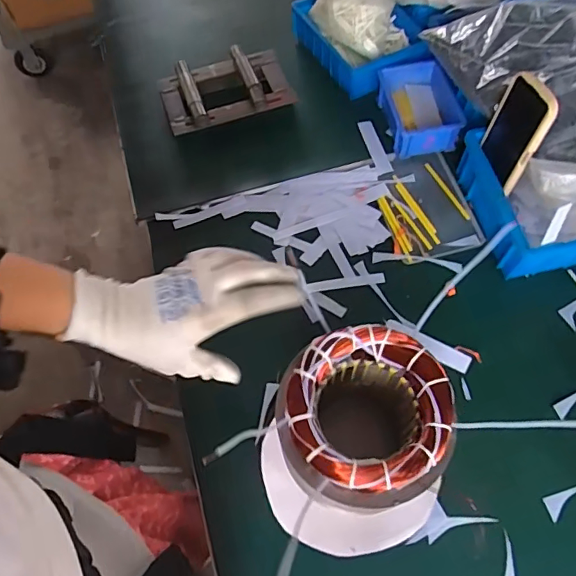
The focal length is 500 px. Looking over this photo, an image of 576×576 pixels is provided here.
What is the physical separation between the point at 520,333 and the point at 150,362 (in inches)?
18.52

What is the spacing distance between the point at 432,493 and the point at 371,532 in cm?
7.8

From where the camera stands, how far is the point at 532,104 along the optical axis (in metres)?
0.596

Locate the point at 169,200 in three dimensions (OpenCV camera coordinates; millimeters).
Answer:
(-172, -127, 725)

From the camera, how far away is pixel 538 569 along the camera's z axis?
51.1cm

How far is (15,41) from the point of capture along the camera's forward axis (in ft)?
6.290

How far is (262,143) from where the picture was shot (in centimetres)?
77.1

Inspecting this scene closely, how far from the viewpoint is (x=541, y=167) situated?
607mm

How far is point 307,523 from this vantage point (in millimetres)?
531

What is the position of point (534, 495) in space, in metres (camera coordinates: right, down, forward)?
(0.269, 0.227, 0.544)

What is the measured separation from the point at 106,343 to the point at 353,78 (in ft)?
2.061

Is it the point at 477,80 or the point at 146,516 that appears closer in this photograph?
the point at 146,516

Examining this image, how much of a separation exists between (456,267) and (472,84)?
24.5 centimetres

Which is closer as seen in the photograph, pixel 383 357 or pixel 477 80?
pixel 383 357

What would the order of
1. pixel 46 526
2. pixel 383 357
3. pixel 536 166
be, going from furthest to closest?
pixel 536 166, pixel 383 357, pixel 46 526

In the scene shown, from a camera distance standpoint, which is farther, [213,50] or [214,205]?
[213,50]

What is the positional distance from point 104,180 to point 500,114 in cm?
145.6

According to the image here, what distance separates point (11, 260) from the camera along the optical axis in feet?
1.216

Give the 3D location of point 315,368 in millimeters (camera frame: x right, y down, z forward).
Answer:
(23, 68, 419)

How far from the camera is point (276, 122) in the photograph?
2.571 ft

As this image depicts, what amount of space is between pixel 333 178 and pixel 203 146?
0.205 metres

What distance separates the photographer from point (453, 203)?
727mm

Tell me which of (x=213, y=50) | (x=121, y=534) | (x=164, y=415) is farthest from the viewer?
(x=164, y=415)
